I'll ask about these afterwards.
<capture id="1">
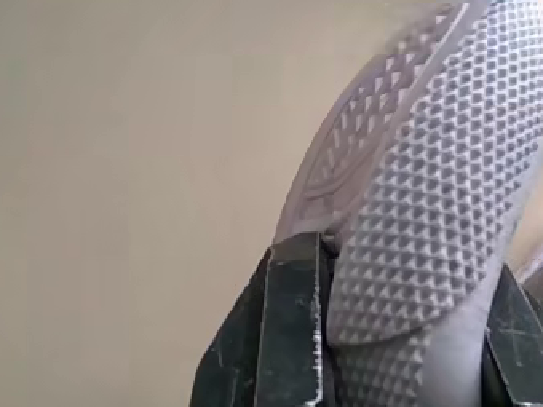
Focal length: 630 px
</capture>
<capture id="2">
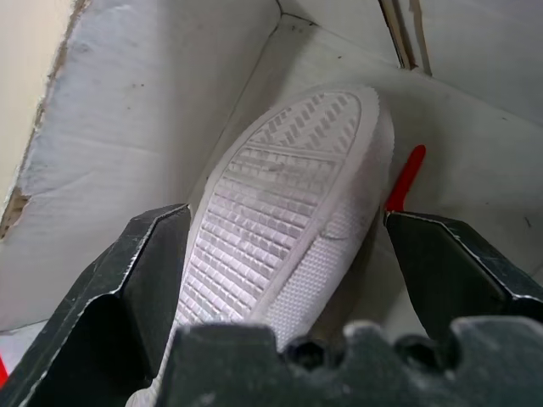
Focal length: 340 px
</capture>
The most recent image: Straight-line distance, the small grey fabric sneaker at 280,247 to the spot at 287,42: 4.0 inches.
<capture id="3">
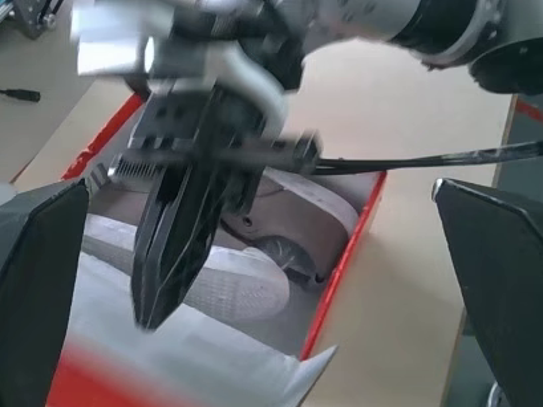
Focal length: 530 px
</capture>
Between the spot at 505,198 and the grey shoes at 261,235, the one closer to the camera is the spot at 505,198.
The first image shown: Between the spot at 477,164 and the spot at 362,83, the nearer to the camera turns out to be the spot at 477,164.
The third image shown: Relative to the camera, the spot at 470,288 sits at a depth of 3.7 inches.
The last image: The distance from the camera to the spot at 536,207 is 3.3 inches.
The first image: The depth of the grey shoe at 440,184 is 2.7 inches.
